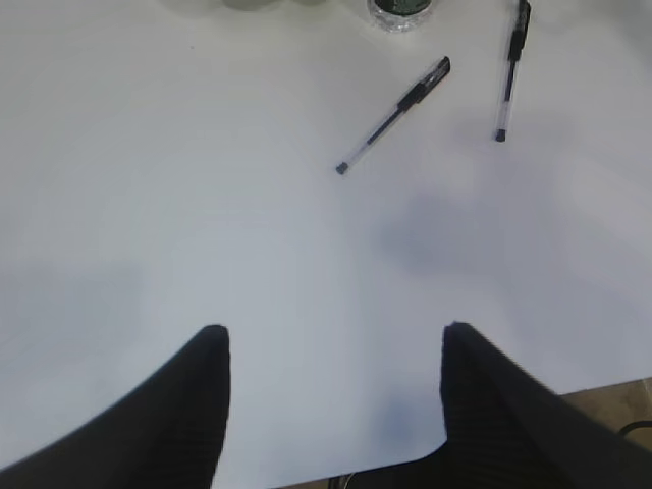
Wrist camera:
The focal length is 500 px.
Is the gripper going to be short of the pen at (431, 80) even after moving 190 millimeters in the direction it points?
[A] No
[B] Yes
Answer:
B
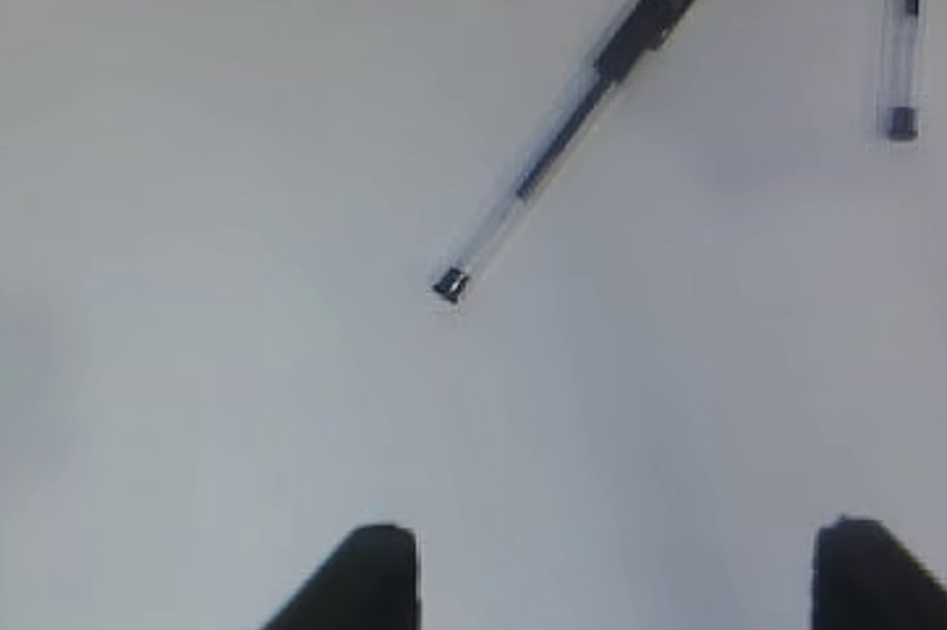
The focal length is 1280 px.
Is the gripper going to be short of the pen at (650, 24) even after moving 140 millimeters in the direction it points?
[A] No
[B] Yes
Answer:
B
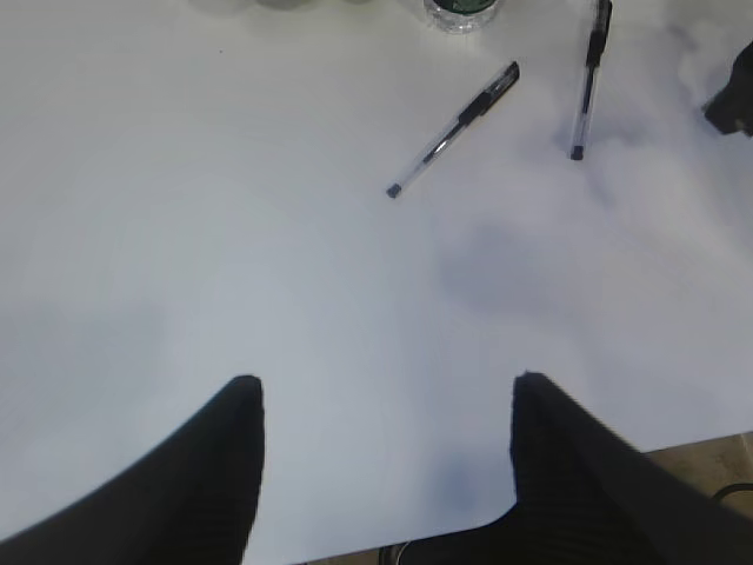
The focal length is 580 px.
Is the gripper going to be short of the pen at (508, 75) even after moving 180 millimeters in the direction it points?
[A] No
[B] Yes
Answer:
B
